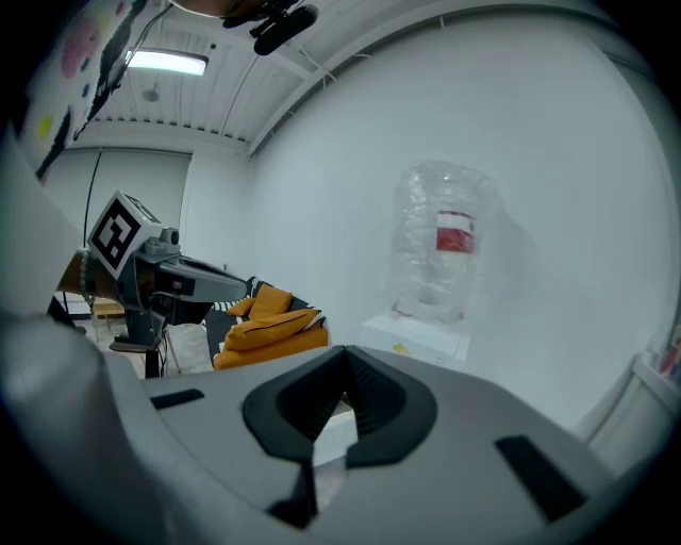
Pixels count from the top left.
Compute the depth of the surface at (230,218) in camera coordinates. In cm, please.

218.3 centimetres

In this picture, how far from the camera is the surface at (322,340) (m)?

1.000 metres

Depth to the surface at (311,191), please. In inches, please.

45.8 inches

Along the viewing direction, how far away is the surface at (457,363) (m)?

0.288 metres

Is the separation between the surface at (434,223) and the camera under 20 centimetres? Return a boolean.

false

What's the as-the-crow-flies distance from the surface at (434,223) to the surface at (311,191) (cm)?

105.7 centimetres

